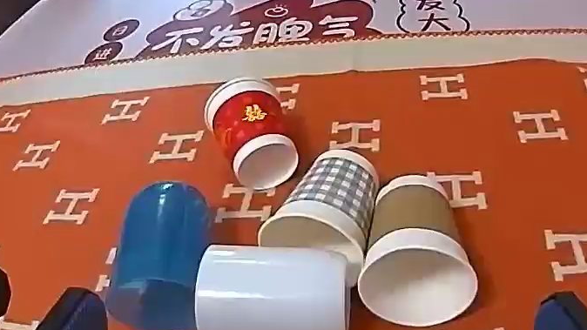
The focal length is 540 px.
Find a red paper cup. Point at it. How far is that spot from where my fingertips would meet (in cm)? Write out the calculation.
Where the fingertips would meet: pixel (324, 299), depth: about 12.9 cm
Red paper cup: pixel (246, 122), depth: about 44.7 cm
Forward = object depth - fingertip depth = 44.7 - 12.9 = 31.8 cm
Right of the fingertips: about -6.3 cm
Down from the fingertips: about -6.2 cm
Distance = sqrt(forward^2 + right^2 + down^2) = sqrt(31.8^2 + (-6.3)^2 + (-6.2)^2) = 33.0 cm
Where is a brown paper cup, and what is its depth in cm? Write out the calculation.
Location: (415, 279)
Edges: (382, 188), (432, 325)
Size in the image = sqrt((432 - 382)^2 + (325 - 188)^2) = 146 px
Actual size: about 10.2 cm
Depth = focal length * actual size / size in the image = 540 * 10.2 / 146 = 37.7 cm
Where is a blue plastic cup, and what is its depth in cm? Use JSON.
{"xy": [164, 239], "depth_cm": 35.8}
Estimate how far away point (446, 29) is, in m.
0.646
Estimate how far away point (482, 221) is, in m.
0.408
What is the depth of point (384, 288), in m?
0.339
